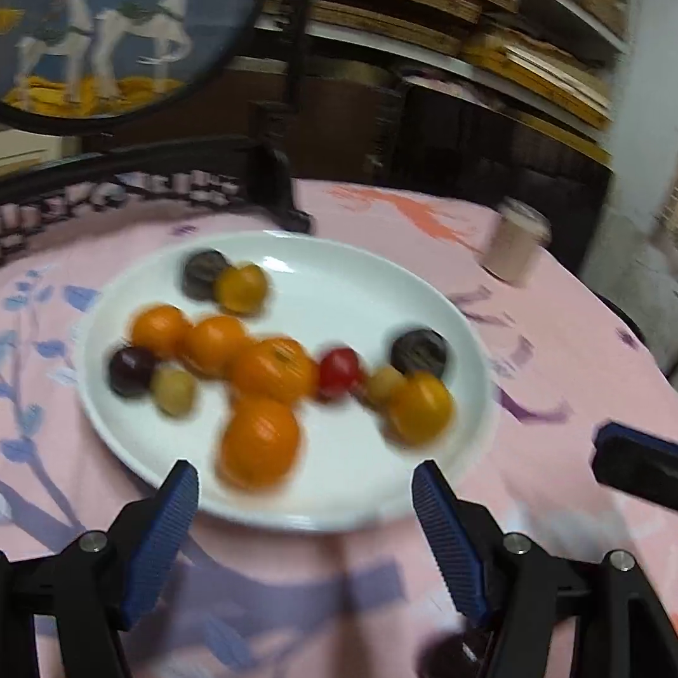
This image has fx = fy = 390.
- When the dark cherry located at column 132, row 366 is the comparison point, does the white plate located at column 333, row 292 sit farther from the camera or closer to it?
Options: closer | farther
- farther
- Which direction, right or left, gets the white plate located at column 333, row 292 over to the dark cherry?
Options: left | right
- left
- Measured against the red tomato located at column 340, row 372, does the dark cherry sit left or right in the frame?
Options: left | right
- left
- Against the white plate located at column 333, row 292 as a reference, what is the depth of the red tomato located at column 340, row 372 relative to the camera? Answer farther or closer.
Options: closer | farther
- closer
- Is the red tomato located at column 340, row 372 skinnier than 6 centimetres?
Options: Yes | No
- Yes
